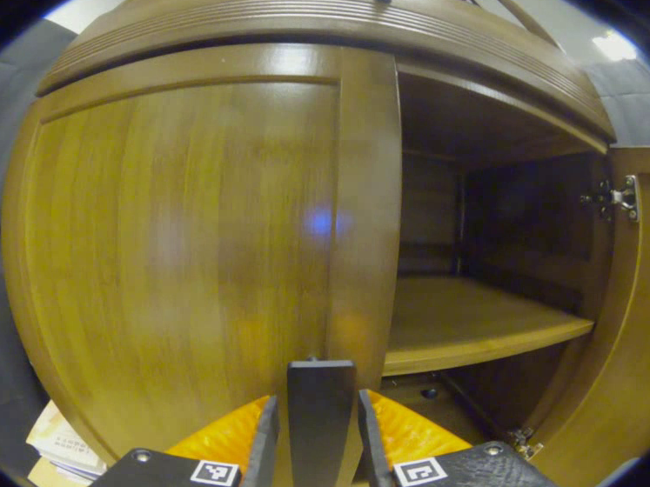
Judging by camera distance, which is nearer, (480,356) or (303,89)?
(303,89)

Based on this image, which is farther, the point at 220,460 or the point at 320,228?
the point at 320,228

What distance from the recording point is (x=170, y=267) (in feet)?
0.46

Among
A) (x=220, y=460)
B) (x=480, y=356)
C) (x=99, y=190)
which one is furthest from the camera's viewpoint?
(x=480, y=356)

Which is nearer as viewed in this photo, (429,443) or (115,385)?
(429,443)

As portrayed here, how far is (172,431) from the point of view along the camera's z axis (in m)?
0.14

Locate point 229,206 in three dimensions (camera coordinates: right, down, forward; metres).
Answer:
(-0.051, -0.023, 0.141)

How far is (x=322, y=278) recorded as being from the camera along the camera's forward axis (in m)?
0.15

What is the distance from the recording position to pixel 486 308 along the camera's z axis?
271 mm

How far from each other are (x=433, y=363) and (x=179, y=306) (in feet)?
0.54

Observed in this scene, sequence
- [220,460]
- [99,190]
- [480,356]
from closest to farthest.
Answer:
[220,460]
[99,190]
[480,356]

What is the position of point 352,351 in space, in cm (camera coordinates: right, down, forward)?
(1.7, 7.1, 14.9)

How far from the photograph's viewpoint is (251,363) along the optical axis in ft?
0.48

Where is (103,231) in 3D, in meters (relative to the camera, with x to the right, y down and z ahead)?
(-0.134, -0.011, 0.129)

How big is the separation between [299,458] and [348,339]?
0.10 metres

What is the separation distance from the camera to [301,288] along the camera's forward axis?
148 mm

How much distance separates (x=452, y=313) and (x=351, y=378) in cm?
17.5

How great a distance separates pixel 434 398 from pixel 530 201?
46.1 centimetres

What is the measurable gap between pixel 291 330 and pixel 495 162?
439 mm

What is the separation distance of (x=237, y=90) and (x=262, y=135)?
0.04 metres

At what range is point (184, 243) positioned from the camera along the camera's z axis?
0.14m

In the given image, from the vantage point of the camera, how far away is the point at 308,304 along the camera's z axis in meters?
0.15

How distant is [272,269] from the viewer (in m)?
0.15
